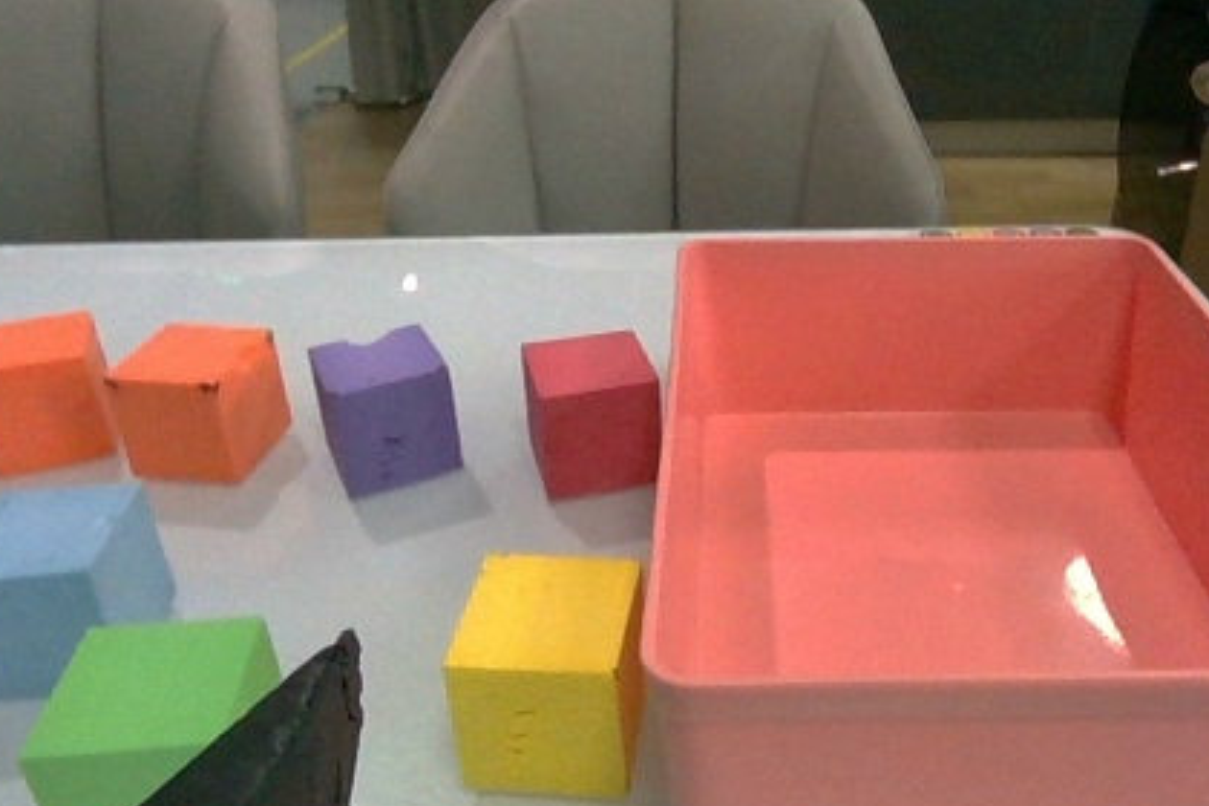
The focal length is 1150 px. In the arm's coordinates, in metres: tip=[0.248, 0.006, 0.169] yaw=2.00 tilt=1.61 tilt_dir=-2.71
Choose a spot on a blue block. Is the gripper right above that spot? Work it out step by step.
Blue block: pixel (56, 562)
Where the gripper would land: below the image
Gap right in the image ≈ -0.259 m
Gap up in the image ≈ 0.278 m
Image right, in the arm's axes = (cos(yaw), sin(yaw)) = (cos(2.00), sin(2.00)) = (-0.416, 0.909)
Image up, in the arm's axes = (-sin(yaw), cos(yaw)) = (-0.909, -0.416)
Move = gap right * image right + gap up * image up = -0.259 * (-0.416, 0.909) + 0.278 * (-0.909, -0.416) = (-0.145, -0.351) m
Goal = tip + move = (0.248, 0.006) + (-0.145, -0.351) = (0.103, -0.345) m
Distance to move = sqrt((-0.145)^2 + (-0.351)^2) = 0.380 m
Lined up (within 0.02 m)? 0.380 >= 0.02, so no
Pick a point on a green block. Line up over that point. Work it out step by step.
Green block: pixel (148, 692)
Where the gripper would land: below the image
Gap right in the image ≈ -0.196 m
Gap up in the image ≈ 0.212 m
Image right, in the arm's axes = (cos(yaw), sin(yaw)) = (cos(2.00), sin(2.00)) = (-0.416, 0.909)
Image up, in the arm's axes = (-sin(yaw), cos(yaw)) = (-0.909, -0.416)
Move = gap right * image right + gap up * image up = -0.196 * (-0.416, 0.909) + 0.212 * (-0.909, -0.416) = (-0.111, -0.266) m
Goal = tip + move = (0.248, 0.006) + (-0.111, -0.266) = (0.137, -0.260) m
Distance to move = sqrt((-0.111)^2 + (-0.266)^2) = 0.288 m
Lined up before moving (within 0.02 m)? 0.288 >= 0.02, so no
